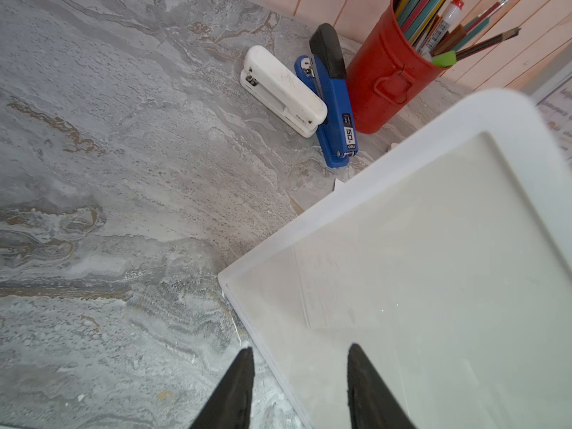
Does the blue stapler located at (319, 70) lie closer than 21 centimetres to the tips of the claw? no
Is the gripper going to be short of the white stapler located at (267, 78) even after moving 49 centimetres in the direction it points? no
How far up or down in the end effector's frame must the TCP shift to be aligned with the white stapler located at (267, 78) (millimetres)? 98 millimetres up
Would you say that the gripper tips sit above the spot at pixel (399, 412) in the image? yes
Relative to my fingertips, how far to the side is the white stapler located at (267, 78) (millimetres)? 35 millimetres to the left
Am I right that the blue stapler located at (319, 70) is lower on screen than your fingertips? no
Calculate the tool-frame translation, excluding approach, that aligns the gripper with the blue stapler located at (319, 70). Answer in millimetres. 23 millimetres to the right, then 107 millimetres up
